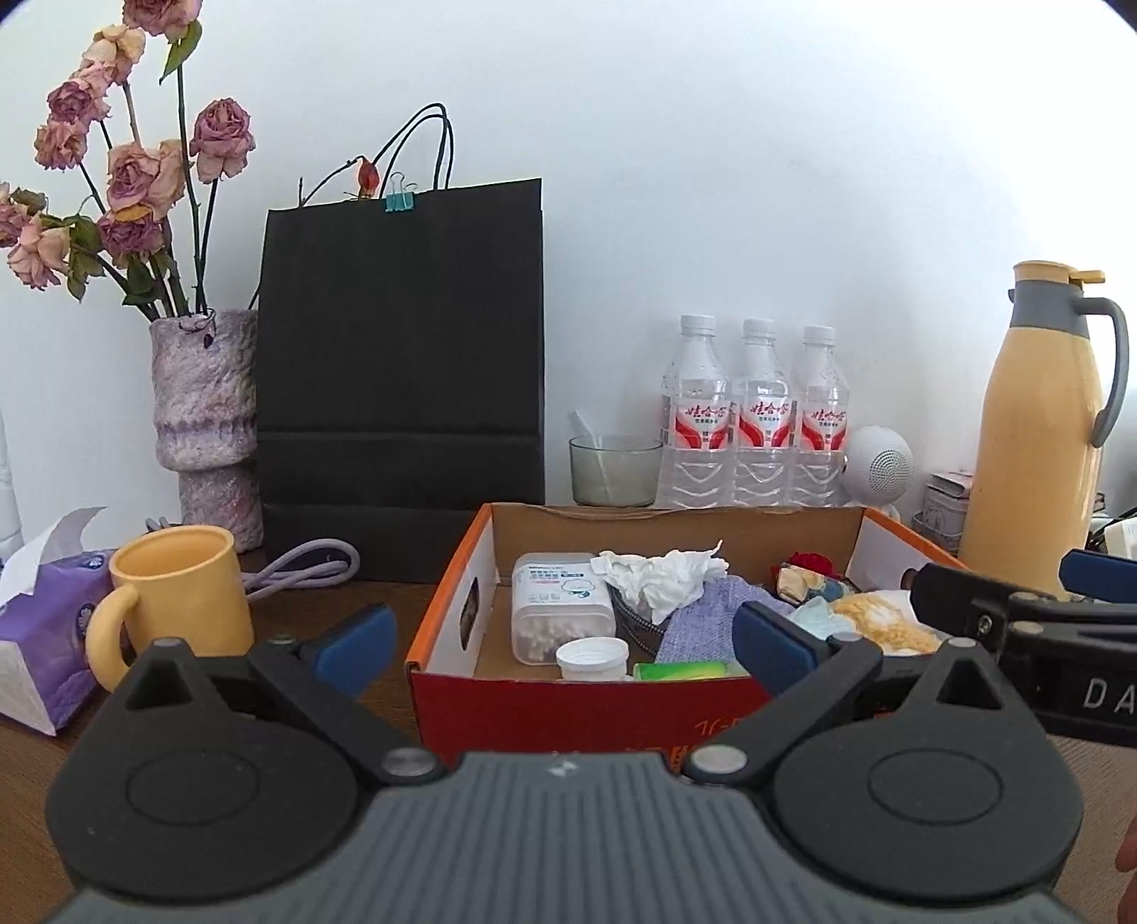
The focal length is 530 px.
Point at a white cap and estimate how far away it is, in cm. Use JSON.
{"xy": [591, 655], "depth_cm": 28.8}
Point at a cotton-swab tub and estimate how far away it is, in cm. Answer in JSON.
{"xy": [561, 605], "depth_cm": 31.6}
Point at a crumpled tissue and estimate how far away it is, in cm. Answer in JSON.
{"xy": [664, 572], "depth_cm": 32.8}
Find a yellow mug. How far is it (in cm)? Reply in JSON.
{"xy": [178, 605], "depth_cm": 25.1}
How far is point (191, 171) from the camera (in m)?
0.32
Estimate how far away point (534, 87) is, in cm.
44.1
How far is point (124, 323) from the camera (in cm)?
49.1
